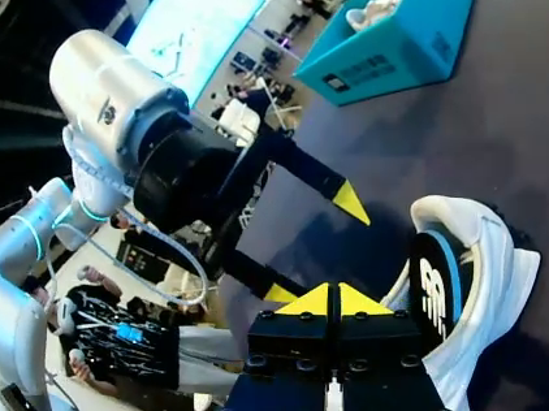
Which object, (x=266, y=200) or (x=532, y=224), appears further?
(x=266, y=200)

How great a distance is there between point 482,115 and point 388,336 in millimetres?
326

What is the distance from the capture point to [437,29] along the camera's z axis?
30.0 cm

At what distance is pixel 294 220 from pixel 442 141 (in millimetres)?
359

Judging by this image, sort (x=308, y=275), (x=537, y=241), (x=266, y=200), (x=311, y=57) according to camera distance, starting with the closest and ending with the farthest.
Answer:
(x=537, y=241) < (x=308, y=275) < (x=311, y=57) < (x=266, y=200)

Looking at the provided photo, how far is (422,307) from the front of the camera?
6.55 inches

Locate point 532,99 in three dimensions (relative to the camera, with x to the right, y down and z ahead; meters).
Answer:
(0.280, -0.117, 0.184)

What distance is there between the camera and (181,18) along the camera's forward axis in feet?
4.294

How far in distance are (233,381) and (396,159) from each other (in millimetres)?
1422

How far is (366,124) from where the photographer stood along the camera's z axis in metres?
0.495

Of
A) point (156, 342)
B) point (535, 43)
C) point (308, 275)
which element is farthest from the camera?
point (156, 342)

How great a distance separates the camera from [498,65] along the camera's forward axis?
24.0 centimetres

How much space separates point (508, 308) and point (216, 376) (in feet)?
4.757

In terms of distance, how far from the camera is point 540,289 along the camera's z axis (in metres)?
0.134

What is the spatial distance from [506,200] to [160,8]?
1851 millimetres

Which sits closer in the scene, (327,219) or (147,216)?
(147,216)

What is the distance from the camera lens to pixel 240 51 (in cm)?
568.5

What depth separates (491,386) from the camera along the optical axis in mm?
135

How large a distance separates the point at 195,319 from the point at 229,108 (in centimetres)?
266.6

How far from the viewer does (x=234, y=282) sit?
0.770 m

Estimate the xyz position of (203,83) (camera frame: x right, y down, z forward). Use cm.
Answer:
(-47.2, -73.3, 155.3)

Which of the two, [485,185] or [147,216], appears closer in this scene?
[147,216]

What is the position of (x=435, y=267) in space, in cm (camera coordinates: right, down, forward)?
(9.8, 4.1, 14.7)
